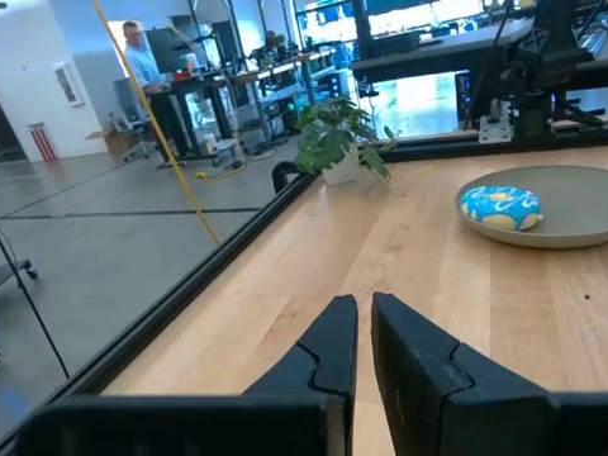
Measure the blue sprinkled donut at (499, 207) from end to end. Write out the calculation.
Actual size ≈ 8.7 cm
Opposite edges: (459, 198), (543, 214)
Apparent size = √((543 − 459)² + (214 − 198)²) = 86 px
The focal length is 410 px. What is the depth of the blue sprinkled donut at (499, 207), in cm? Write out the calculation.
Depth = focal length × actual size ÷ apparent size = 410 × 8.7 ÷ 86 = 41.5 cm
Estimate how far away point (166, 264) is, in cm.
243.6
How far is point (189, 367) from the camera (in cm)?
34.6
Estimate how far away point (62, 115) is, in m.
5.110
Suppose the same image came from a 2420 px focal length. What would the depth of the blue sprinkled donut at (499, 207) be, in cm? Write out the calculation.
Depth = focal length × actual size ÷ apparent size = 2420 × 8.7 ÷ 86 = 244.8 cm
